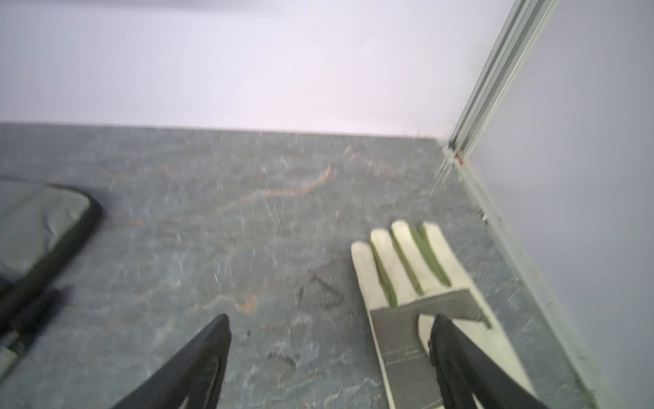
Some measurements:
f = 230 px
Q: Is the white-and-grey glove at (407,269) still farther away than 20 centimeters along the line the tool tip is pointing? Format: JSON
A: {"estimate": false}
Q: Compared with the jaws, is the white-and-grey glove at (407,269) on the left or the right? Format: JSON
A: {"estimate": "right"}
